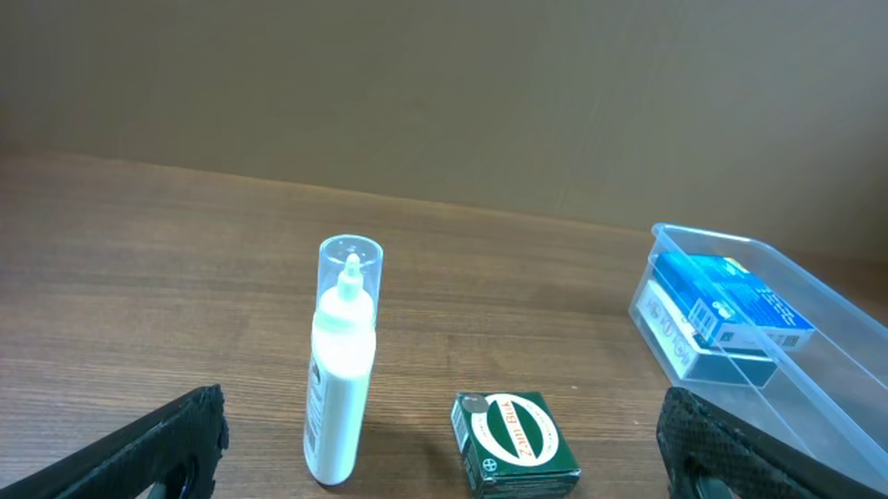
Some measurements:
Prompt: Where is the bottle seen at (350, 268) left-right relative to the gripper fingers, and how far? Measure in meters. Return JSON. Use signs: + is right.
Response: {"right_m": -0.040}

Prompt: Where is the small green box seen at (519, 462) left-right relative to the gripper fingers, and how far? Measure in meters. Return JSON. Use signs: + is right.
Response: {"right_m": 0.044}

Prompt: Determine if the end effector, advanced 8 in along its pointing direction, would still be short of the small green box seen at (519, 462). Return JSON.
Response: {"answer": false}

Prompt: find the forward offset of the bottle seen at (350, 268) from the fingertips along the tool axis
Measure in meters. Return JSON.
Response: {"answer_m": 0.100}

